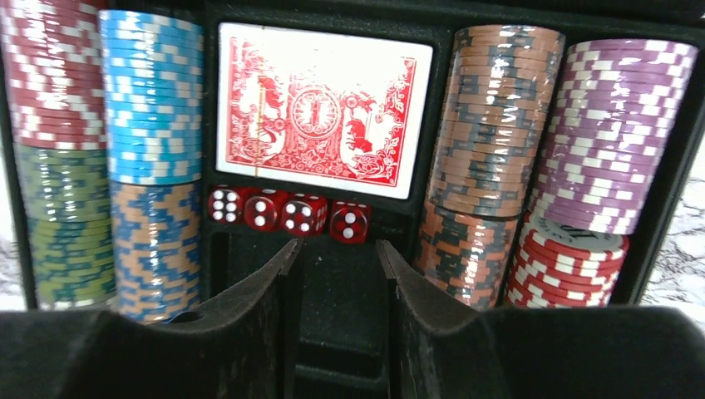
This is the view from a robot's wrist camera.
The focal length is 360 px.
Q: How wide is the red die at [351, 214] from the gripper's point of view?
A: The red die at [351, 214]: about 0.017 m.
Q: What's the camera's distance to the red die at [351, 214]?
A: The red die at [351, 214] sits about 0.165 m away.
